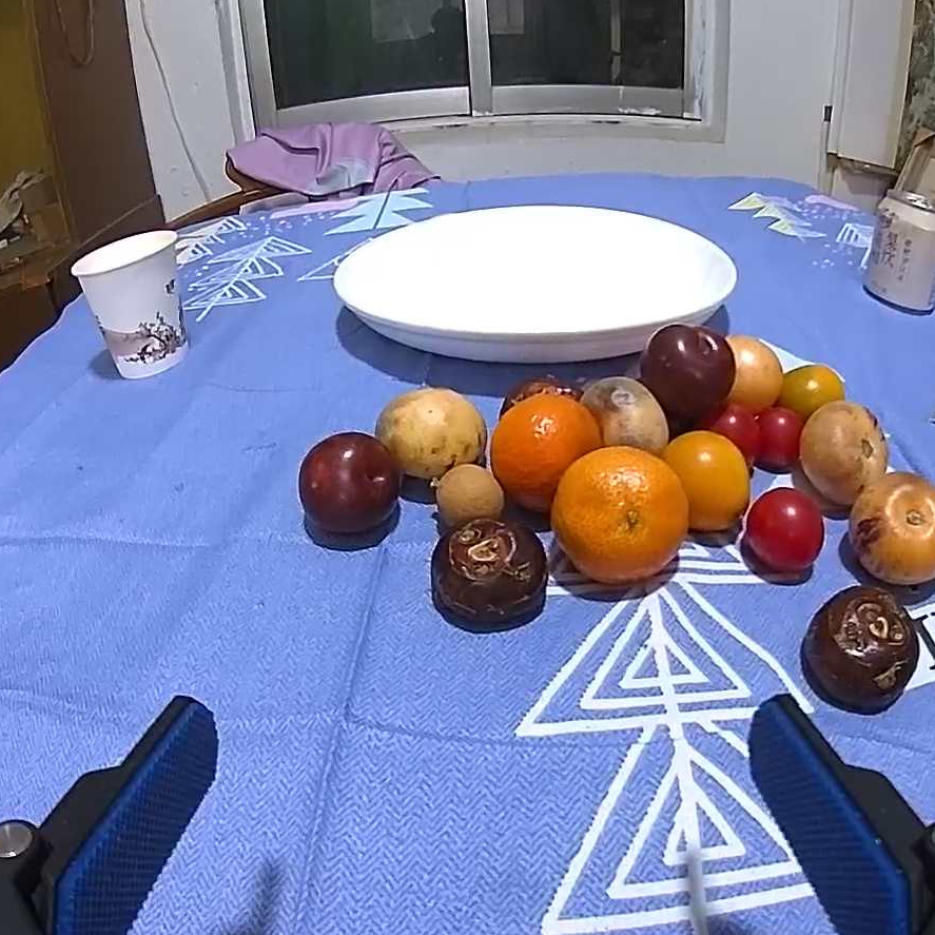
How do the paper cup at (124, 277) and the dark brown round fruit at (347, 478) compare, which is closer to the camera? The dark brown round fruit.
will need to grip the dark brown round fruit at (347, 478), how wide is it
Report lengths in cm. 4 centimeters.
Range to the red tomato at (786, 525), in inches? 8 inches.
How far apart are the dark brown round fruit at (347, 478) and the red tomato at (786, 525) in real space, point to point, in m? 0.16 meters.
